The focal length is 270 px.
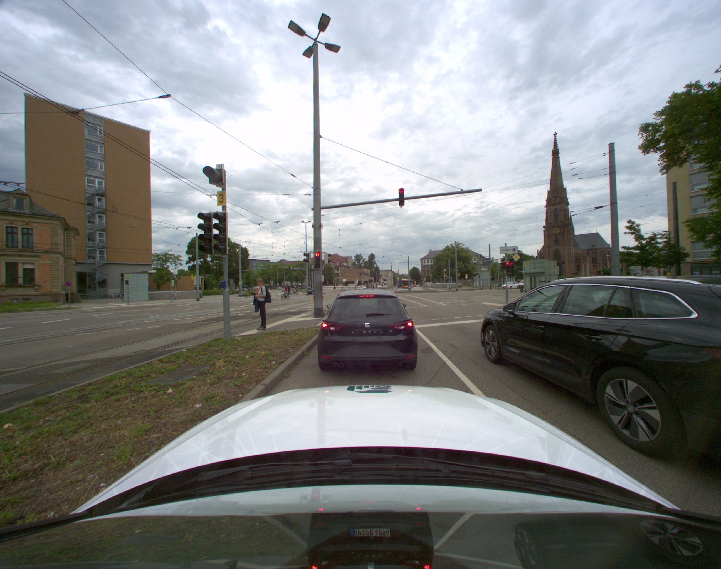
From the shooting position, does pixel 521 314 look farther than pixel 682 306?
Yes

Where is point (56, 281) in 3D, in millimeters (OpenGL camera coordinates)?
(-38347, 181, -33501)

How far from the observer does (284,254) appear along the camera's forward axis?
107 feet

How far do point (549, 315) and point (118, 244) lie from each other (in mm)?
78520

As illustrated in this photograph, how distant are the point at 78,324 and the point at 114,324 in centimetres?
205

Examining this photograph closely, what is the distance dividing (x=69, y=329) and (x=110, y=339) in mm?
6252

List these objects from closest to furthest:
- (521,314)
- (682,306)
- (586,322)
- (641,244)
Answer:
1. (682,306)
2. (586,322)
3. (521,314)
4. (641,244)

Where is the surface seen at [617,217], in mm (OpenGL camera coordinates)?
(16186, 4115, -17304)

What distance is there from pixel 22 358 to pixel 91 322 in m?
10.2

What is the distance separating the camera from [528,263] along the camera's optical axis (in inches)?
1432

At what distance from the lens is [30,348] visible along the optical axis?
26.0 ft

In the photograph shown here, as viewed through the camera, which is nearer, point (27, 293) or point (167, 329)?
point (167, 329)

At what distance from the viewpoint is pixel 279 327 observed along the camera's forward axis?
1026cm

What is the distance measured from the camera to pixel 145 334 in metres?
9.64

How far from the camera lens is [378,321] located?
434 centimetres

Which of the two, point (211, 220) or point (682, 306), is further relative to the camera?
point (211, 220)

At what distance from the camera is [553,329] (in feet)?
11.5

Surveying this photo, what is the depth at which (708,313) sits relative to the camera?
2.11m

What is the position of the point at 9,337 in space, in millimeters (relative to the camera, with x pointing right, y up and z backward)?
(-13559, -2060, -10262)

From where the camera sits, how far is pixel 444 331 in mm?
8703

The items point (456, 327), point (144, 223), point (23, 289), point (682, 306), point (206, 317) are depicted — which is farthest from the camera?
point (144, 223)

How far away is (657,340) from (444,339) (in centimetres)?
518

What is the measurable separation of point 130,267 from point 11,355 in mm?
68284
